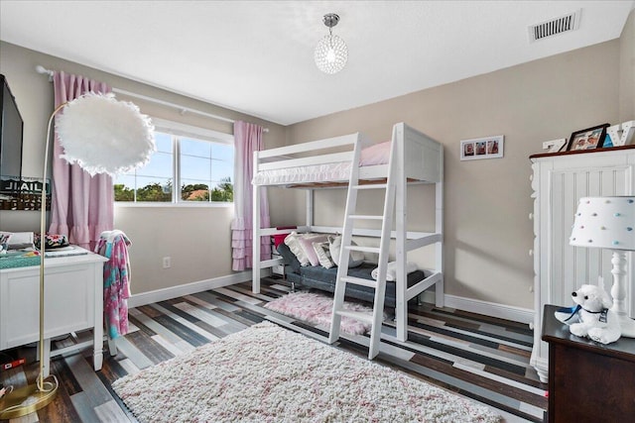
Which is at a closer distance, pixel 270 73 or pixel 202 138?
pixel 270 73

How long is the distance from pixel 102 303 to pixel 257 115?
2.98 metres

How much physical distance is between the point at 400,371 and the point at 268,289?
7.00 feet

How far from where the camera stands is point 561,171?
5.64 ft

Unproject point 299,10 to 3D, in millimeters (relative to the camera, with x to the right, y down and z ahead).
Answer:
(-121, -1329, 1926)

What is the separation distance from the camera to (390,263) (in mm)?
3061

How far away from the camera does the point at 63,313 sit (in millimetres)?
1771

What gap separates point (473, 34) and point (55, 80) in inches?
133

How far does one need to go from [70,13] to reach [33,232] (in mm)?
1681

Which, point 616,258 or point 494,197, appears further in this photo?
point 494,197

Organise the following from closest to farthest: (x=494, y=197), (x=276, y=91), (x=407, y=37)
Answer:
(x=407, y=37), (x=494, y=197), (x=276, y=91)

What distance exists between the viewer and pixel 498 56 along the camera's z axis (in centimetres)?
252

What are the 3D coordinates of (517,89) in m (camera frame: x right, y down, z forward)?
(1.82, -1.11, 2.66)

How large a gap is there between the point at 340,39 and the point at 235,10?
0.72 metres

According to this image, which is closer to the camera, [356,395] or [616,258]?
[616,258]

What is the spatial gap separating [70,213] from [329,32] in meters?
2.65

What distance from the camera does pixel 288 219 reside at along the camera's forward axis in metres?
4.53

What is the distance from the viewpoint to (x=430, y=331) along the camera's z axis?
249cm

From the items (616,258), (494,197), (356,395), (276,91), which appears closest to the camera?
(616,258)

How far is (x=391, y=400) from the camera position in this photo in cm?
158

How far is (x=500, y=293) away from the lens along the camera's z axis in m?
2.76

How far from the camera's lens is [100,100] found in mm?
1714

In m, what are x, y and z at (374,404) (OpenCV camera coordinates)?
(0.30, 1.03, 1.55)
